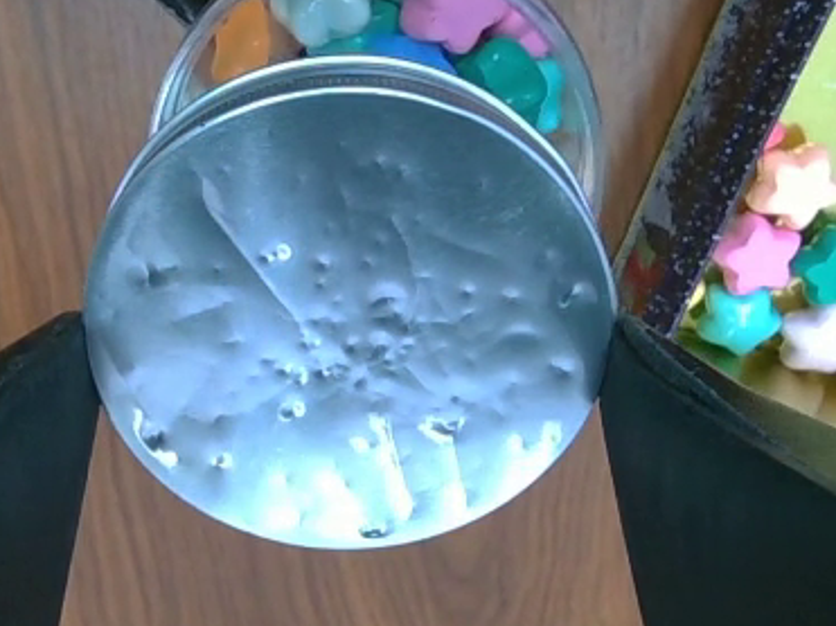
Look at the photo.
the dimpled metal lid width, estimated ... 7.8 cm
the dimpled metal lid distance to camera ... 13.2 cm
